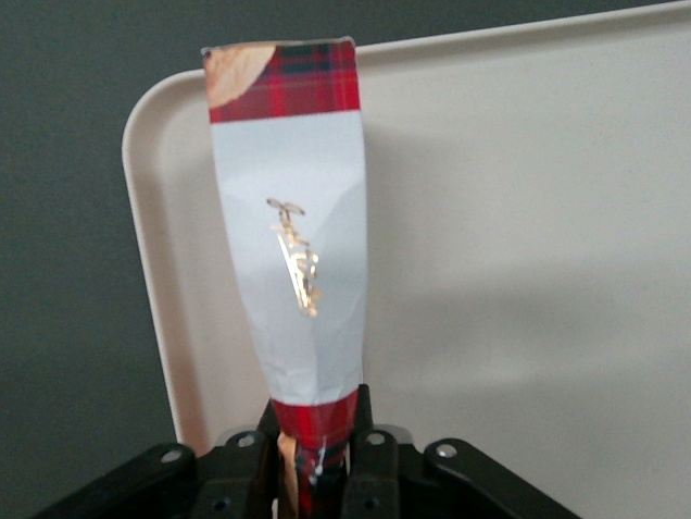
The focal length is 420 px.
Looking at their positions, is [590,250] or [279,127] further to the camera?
[590,250]

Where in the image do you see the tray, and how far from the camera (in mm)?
[520,238], 192 mm

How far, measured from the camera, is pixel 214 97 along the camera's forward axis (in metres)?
0.10

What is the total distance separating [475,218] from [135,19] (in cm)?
17.0

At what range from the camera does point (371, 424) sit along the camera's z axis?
0.13 meters

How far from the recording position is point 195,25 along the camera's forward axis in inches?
7.11

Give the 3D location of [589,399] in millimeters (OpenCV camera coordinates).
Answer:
(116, 66, 197)

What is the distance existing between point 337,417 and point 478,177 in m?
0.13

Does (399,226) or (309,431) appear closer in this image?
(309,431)

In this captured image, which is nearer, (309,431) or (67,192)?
(309,431)

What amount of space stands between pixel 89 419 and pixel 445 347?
0.17 m

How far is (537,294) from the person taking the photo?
0.635ft

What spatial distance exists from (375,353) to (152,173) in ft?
0.42

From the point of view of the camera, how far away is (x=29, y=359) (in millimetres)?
187

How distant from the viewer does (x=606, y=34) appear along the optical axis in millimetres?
188

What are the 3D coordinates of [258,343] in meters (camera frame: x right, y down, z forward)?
(-0.022, 0.021, 0.105)

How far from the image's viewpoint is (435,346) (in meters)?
0.19

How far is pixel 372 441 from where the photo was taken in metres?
0.11
